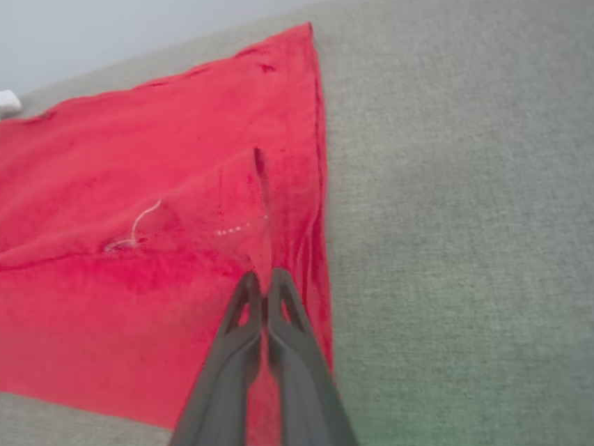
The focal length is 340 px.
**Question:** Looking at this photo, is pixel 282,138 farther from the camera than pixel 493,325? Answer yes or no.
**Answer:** yes

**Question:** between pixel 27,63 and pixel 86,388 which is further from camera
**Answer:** pixel 27,63

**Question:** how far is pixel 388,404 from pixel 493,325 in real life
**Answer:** approximately 5.3 centimeters

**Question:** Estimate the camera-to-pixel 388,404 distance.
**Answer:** approximately 14.4 centimeters

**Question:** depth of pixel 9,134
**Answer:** approximately 26.1 centimeters

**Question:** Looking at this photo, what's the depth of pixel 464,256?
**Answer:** approximately 16.3 centimeters

